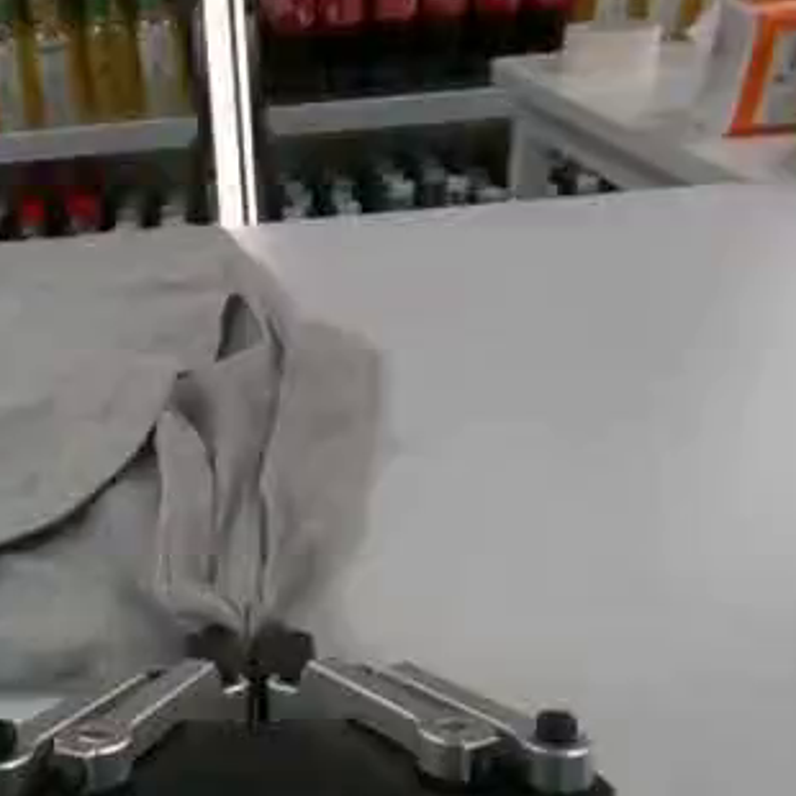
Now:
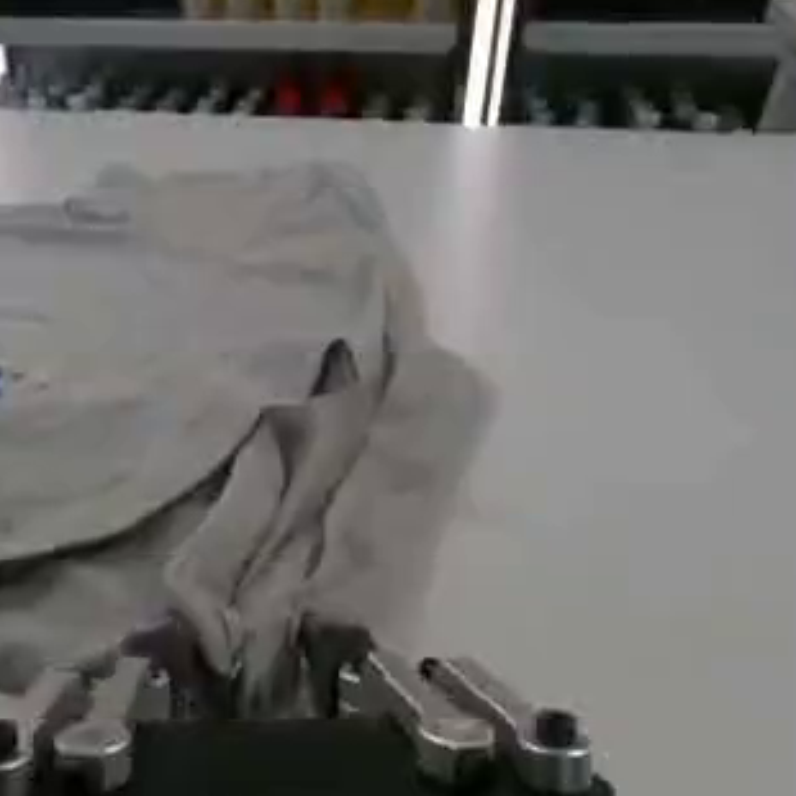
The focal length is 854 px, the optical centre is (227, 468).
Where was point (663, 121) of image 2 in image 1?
[417, 188]
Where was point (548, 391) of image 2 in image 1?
[373, 646]
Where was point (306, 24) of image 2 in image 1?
[38, 133]
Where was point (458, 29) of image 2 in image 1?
[197, 121]
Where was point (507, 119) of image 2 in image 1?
[265, 206]
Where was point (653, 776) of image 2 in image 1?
out of view
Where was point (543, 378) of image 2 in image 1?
[361, 621]
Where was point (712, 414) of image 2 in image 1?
[618, 639]
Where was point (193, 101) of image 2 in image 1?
out of view
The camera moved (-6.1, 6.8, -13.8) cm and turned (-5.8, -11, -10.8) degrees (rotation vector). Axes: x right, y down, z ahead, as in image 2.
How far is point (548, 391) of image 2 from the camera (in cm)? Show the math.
Same point in image 1: (373, 646)
Lens distortion: small
With the camera's turn undone = (373, 646) rotated by (5.8, 11, 10.8) degrees = (515, 605)
Disparity in y = 605 - 391 = 214 px
Pixels from centre = 605 - 468 = 137 px
Depth = (focal length × move down - pixels from centre × move ahead) / disparity = (854 × 6.8 - 137 × (-13.8)) / 214 = (5807.2 - (-1890.6)) / 214 = 7697.8 / 214 = 36.0 cm
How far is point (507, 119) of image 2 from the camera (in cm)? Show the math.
Same point in image 1: (265, 206)
Lens distortion: small
With the camera's turn undone = (265, 206) rotated by (5.8, 11, 10.8) degrees = (498, 126)
Disparity in x = 498 - 507 = -9 px, too small to triangulate
Depth by eye ≈ 124.4 cm
